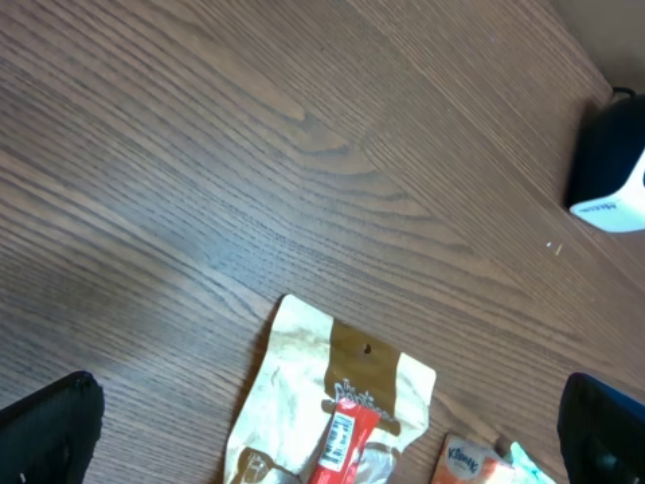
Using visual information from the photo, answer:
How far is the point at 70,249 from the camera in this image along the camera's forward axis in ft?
0.76

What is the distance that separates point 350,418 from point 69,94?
0.25 metres

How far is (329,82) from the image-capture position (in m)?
0.30

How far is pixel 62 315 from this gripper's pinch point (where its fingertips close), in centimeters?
19.3

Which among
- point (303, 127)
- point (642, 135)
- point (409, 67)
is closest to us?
point (303, 127)

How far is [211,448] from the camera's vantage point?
0.882ft

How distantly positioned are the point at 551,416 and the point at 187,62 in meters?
0.26

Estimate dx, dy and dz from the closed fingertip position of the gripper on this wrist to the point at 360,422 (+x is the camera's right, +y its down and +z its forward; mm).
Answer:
(25, 83, 185)

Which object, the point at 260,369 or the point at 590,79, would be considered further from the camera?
the point at 590,79

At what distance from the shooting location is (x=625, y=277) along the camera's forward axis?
1.590 ft

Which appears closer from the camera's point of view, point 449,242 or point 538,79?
point 449,242

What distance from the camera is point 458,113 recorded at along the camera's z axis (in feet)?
1.19

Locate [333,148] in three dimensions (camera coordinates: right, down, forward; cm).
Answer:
(0.8, -6.5, 30.6)

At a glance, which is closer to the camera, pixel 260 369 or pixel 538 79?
pixel 260 369

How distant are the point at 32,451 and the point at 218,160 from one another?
219 millimetres

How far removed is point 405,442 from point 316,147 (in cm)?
21.6

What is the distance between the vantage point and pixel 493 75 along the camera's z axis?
380 mm

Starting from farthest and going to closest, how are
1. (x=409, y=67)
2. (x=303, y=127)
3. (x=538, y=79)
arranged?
(x=538, y=79) → (x=409, y=67) → (x=303, y=127)

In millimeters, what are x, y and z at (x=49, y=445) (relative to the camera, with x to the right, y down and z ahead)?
(-44, 33, 70)

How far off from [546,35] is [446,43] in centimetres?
13.3

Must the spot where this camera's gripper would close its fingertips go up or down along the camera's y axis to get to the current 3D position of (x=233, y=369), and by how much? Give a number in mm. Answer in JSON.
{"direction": "down", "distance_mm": 46}

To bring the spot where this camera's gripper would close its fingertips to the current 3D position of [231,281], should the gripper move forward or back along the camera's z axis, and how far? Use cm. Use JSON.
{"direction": "forward", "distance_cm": 17.8}

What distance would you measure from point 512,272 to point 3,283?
0.38 meters

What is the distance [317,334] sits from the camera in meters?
0.29

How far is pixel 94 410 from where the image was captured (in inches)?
3.27

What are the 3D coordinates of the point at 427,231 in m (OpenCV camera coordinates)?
(0.084, -0.008, 0.347)

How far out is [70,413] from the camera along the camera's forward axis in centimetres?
7.5
